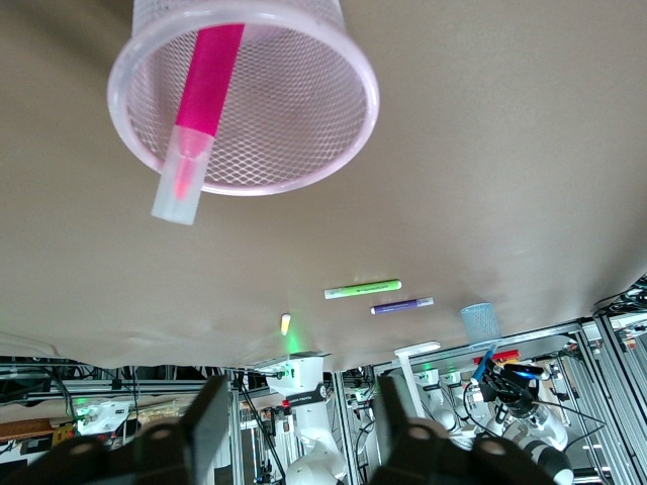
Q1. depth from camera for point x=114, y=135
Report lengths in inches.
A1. 10.2 in

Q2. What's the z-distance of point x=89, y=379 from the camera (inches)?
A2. 59.8 in

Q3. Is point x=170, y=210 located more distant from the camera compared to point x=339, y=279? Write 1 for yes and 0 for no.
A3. 0

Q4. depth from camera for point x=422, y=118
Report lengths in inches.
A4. 11.5 in

